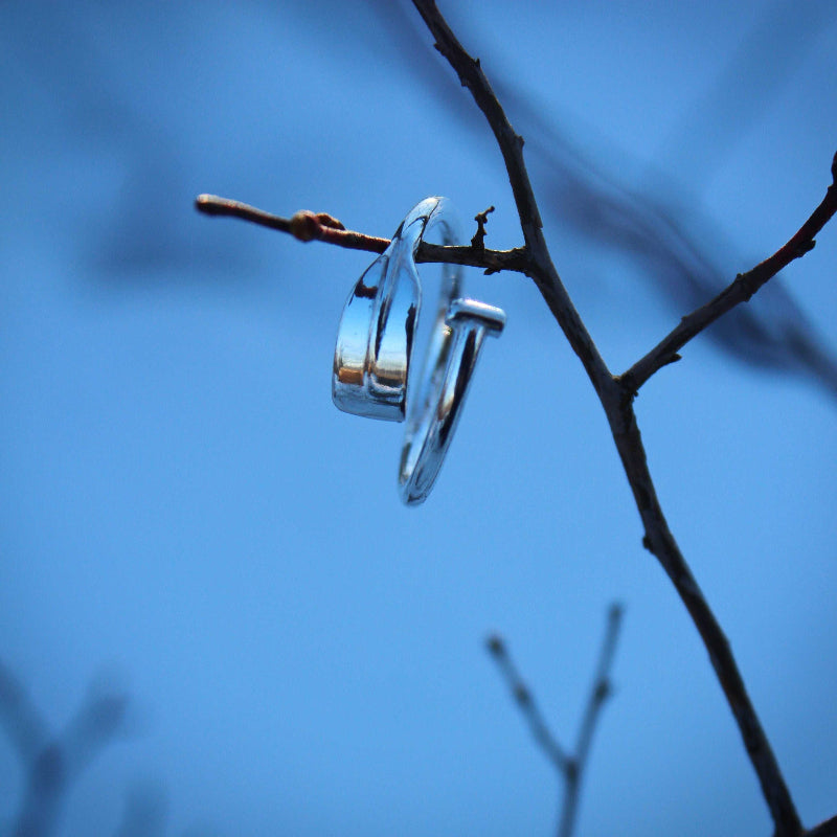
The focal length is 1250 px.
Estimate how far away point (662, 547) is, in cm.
8.2
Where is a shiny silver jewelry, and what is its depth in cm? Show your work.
Position in the image: (392, 346)
Edge pixels: (407, 503), (415, 206)
Span in the image = sqrt((415 - 407)**2 + (503 - 206)**2) = 297 px
True span ~ 2.2 cm
Distance = focal length * true span / span in the image = 1250 * 2.2 / 297 = 9.3 cm
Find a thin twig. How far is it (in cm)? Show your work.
Position in the image: (361, 242)
Edge pixels: (195, 204), (527, 267)
Span in the image = sqrt((527 - 195)**2 + (267 - 204)**2) = 338 px
True span ~ 2.3 cm
Distance = focal length * true span / span in the image = 1250 * 2.3 / 338 = 8.5 cm
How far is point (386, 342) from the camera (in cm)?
8.9
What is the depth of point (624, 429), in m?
0.08
